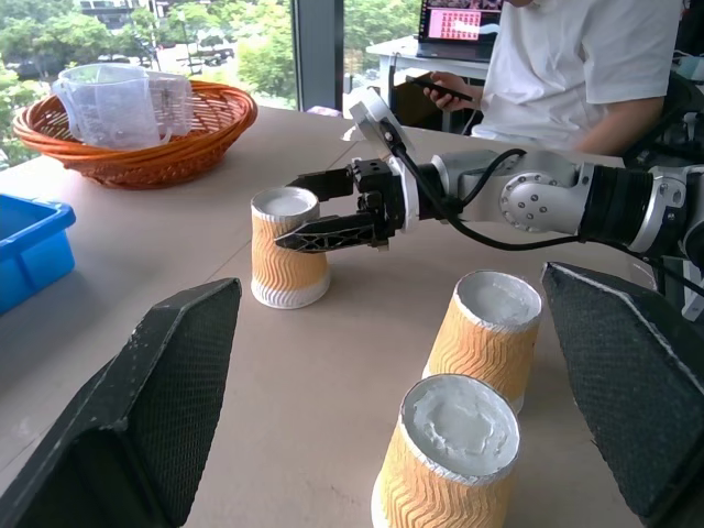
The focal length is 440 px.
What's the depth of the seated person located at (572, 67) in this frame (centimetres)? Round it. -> 86
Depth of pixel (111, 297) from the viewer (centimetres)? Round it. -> 37
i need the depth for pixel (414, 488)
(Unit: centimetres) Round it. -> 20
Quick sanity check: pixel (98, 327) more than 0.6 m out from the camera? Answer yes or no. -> no
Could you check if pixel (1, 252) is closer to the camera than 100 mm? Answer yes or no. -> no
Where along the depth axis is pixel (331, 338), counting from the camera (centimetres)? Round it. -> 34
